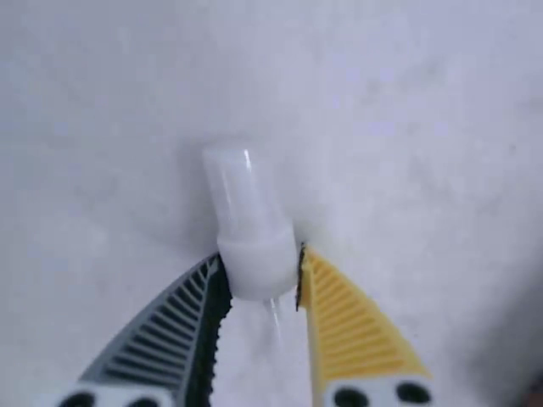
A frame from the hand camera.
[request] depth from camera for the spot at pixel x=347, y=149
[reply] Around 12.0cm.
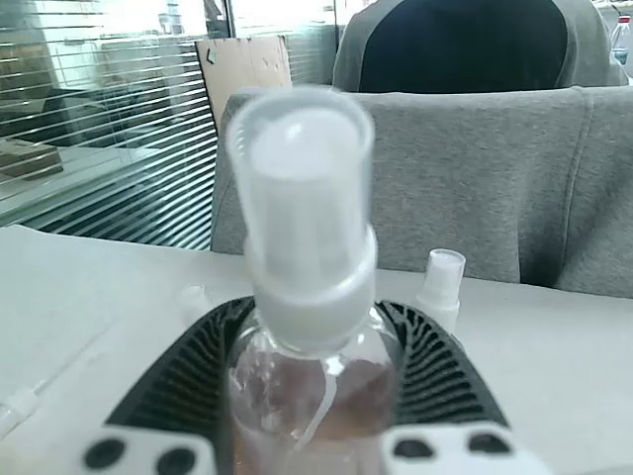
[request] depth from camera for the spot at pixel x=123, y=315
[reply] Around 49.3cm.
